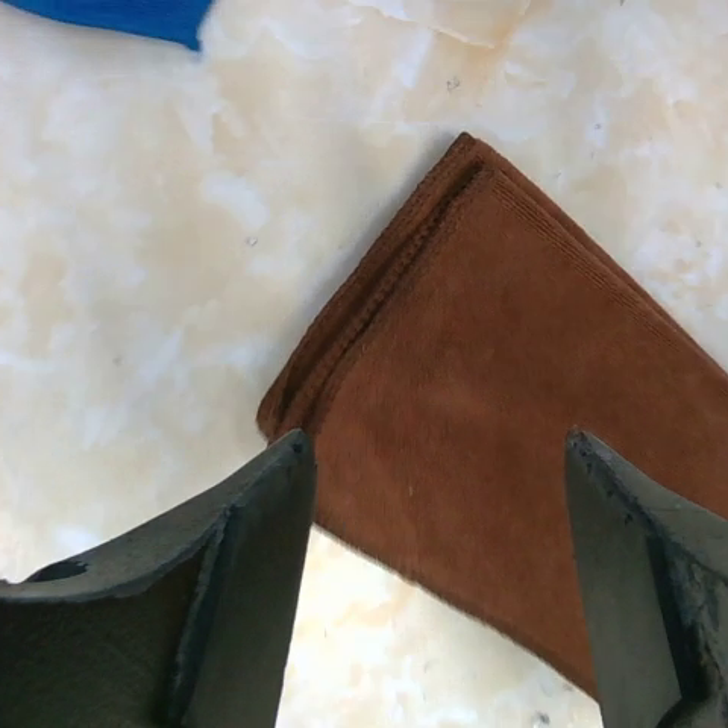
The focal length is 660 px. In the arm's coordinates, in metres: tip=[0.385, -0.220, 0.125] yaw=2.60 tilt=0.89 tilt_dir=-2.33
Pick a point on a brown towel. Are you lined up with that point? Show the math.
Brown towel: at (487, 342)
Where the gripper would land if lowered vertically: (366, 410)
Error right in the image ≈ 0.049 m
Error up in the image ≈ 0.027 m
Image right, in the arm's axes = (cos(yaw), sin(yaw)) = (cos(2.60), sin(2.60)) = (-0.857, 0.516)
Image up, in the arm's axes = (-sin(yaw), cos(yaw)) = (-0.516, -0.857)
Move = error right × image right + error up × image up = 0.049 × (-0.857, 0.516) + 0.027 × (-0.516, -0.857) = (-0.056, 0.002) m
Target = tip + move = (0.385, -0.220) + (-0.056, 0.002) = (0.329, -0.218) m
Distance to move = √((-0.056)² + 0.002²) = 0.056 m
Lined up (within 0.02 m)? 0.056 ≥ 0.02, so no
